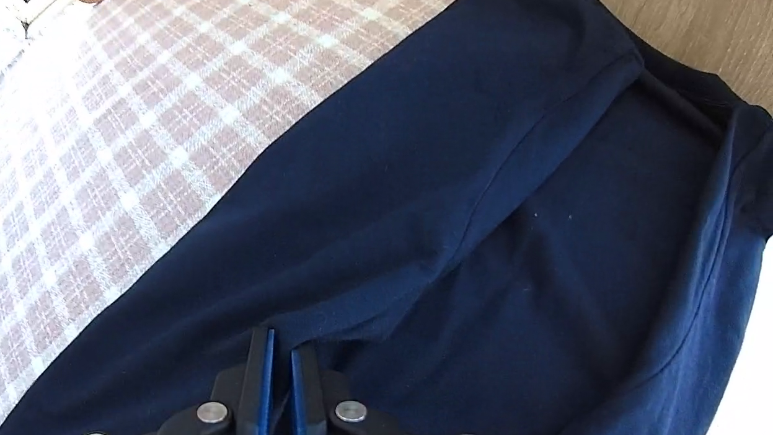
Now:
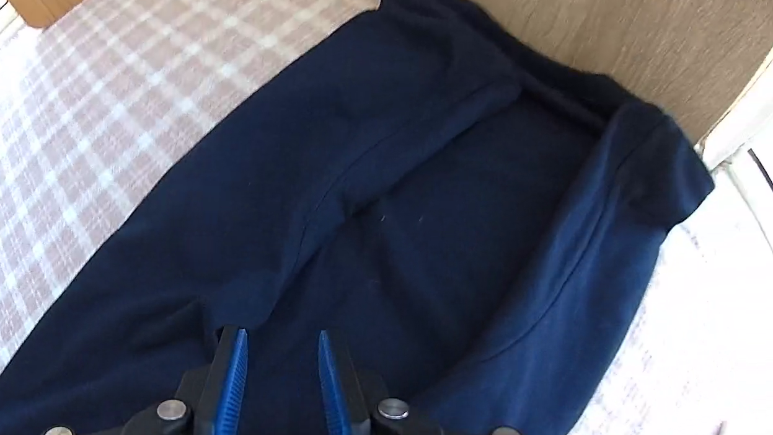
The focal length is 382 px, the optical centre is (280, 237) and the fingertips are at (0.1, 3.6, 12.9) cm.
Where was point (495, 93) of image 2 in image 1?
[625, 71]
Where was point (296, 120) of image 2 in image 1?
[428, 98]
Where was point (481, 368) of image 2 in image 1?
[647, 387]
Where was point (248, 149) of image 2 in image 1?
[375, 126]
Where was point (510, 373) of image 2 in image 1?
[667, 392]
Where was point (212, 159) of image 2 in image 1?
[323, 136]
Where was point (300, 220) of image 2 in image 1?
[464, 208]
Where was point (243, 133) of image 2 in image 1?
[366, 108]
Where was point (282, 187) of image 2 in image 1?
[423, 172]
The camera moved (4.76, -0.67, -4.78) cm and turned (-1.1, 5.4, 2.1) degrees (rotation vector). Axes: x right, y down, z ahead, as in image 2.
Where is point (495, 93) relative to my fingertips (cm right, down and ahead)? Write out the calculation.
In image 1: (625, 71)
Lens distortion: too large to triangulate
Depth ≈ 22.0 cm
Right of the camera ≈ 14.8 cm
Down from the camera ≈ -9.9 cm
From the fingertips = (right, down, depth) - fingertips = (14.8, -9.9, 22.0) - (0.1, 3.6, 12.9) = (14.7, -13.5, 9.1) cm
Between the fingers? no
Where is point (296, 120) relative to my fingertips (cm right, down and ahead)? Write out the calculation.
In image 1: (428, 98)
Lens distortion: too large to triangulate
Depth ≈ 23.7 cm
Right of the camera = (x - centre x) * depth / focal length = (296 - 280) * 23.7 / 382 = 1.0 cm
Down from the camera = (y - centre y) * depth / focal length = (120 - 237) * 23.7 / 382 = -7.3 cm
From the fingertips = (right, down, depth) - fingertips = (1.0, -7.3, 23.7) - (0.1, 3.6, 12.9) = (0.9, -10.9, 10.8) cm
Between the fingers? no
